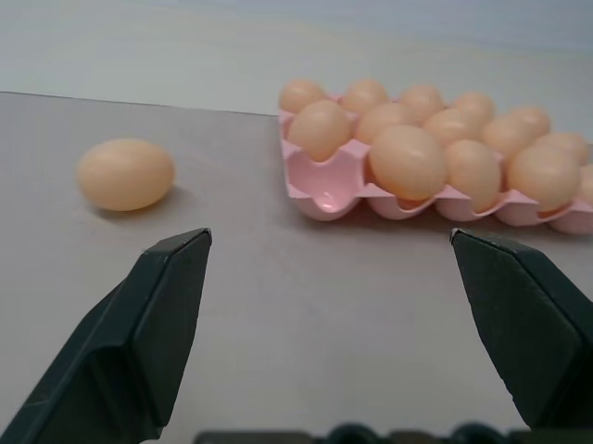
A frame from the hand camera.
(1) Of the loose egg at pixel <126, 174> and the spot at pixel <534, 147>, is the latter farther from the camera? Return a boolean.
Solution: True
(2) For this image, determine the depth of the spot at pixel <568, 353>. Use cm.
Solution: About 6.0 cm.
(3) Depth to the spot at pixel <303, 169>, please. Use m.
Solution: About 0.223 m.
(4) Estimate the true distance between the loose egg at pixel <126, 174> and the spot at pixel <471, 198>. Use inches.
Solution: About 7.4 in.
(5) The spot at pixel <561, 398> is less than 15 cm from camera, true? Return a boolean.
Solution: True
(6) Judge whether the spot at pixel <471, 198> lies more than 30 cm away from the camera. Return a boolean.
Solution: False
